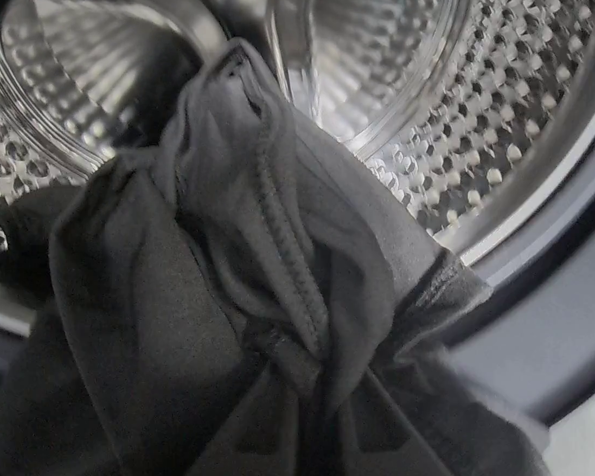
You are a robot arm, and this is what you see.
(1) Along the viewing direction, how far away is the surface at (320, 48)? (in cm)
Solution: It's roughly 22.6 centimetres from the lens.
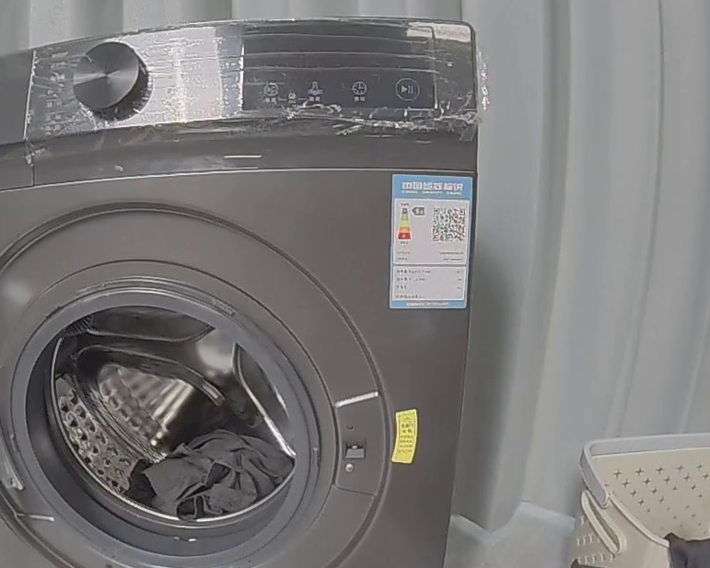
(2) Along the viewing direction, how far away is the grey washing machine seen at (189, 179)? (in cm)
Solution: It's roughly 37.0 centimetres from the lens.
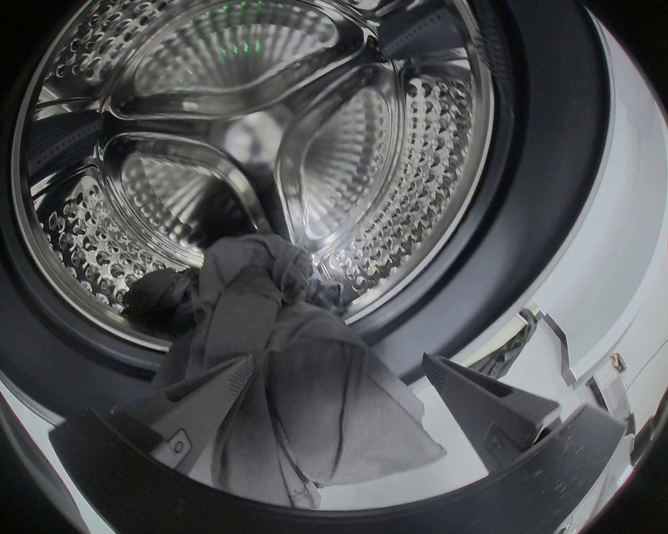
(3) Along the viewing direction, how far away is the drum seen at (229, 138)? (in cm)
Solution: It's roughly 18.4 centimetres from the lens.
